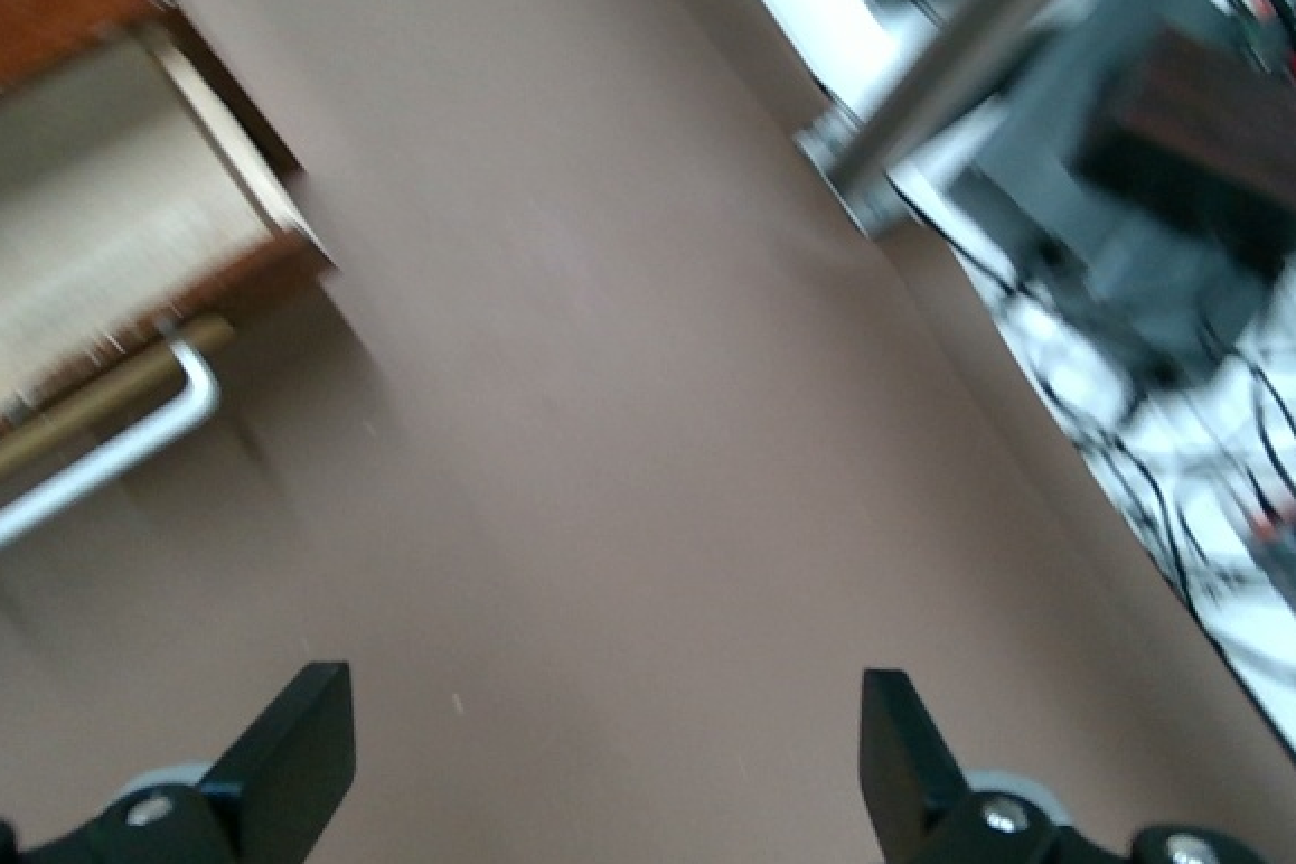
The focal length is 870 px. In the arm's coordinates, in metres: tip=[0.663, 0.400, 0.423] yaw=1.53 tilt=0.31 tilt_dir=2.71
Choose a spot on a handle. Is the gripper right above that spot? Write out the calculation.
Handle: pixel (186, 410)
Spot straight below the gripper: (575, 574)
Error right in the picture ≈ -0.201 m
Error up in the picture ≈ 0.092 m
Picture right, in the arm's axes = (cos(yaw), sin(yaw)) = (cos(1.53), sin(1.53)) = (0.041, 0.999)
Picture up, in the arm's axes = (-sin(yaw), cos(yaw)) = (-0.999, 0.041)
Move = error right × picture right + error up × picture up = -0.201 × (0.041, 0.999) + 0.092 × (-0.999, 0.041) = (-0.100, -0.197) m
Goal = tip + move = (0.663, 0.400) + (-0.100, -0.197) = (0.563, 0.203) m
Distance to move = √((-0.100)² + (-0.197)²) = 0.221 m
Lined up (within 0.02 m)? 0.221 ≥ 0.02, so no
